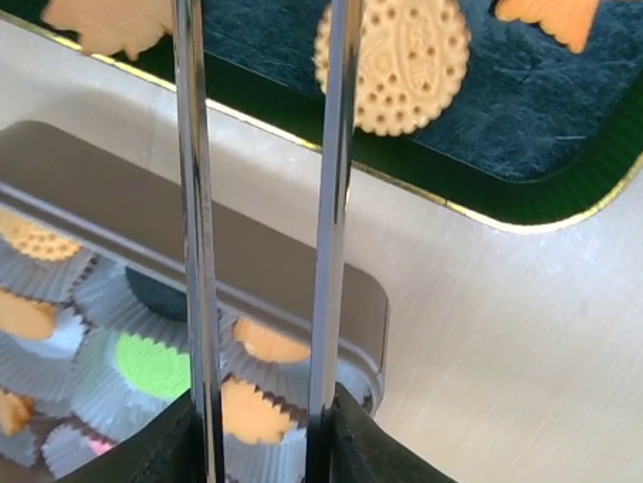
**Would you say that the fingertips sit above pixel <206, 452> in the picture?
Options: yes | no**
yes

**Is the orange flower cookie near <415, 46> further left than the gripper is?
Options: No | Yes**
No

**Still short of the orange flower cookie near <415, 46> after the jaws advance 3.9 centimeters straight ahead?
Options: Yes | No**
Yes

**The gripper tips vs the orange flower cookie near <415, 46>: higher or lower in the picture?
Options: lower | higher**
lower

